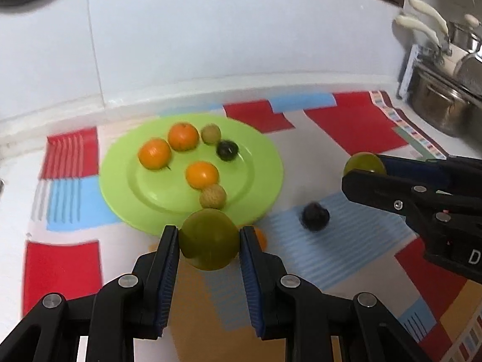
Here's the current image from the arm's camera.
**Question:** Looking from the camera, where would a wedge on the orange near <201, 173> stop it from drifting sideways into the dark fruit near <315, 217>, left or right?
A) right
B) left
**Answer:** A) right

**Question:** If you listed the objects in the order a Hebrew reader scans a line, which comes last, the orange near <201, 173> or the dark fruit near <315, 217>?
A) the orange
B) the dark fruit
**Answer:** A) the orange

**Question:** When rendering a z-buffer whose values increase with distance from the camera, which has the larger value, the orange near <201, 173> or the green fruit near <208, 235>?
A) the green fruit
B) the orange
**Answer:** B) the orange

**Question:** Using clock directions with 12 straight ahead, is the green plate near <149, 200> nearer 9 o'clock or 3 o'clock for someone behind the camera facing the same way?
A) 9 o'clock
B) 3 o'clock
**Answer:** A) 9 o'clock

